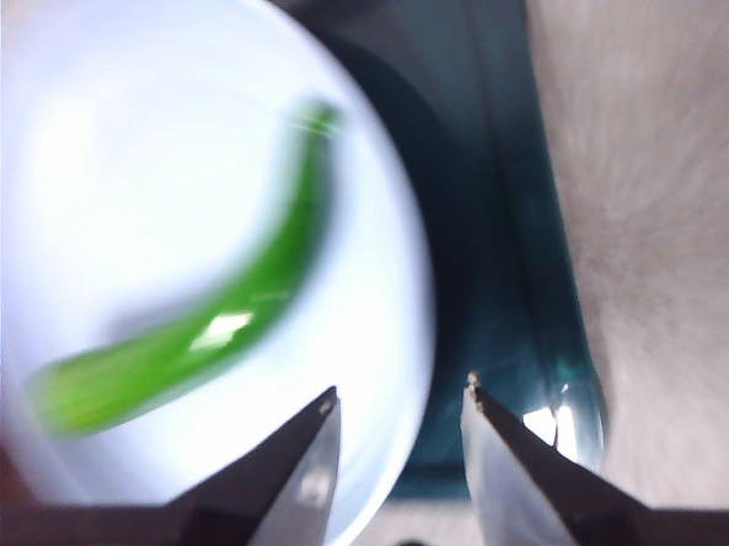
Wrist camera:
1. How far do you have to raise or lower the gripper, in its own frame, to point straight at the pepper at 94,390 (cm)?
down by 3.1
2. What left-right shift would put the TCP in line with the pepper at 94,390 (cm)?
left by 10.9
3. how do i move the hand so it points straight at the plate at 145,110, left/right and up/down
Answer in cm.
left by 9.0 / up by 6.2
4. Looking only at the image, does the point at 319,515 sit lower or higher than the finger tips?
Lower.
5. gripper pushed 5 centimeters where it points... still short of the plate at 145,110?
Yes.
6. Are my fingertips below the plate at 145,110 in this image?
Yes.
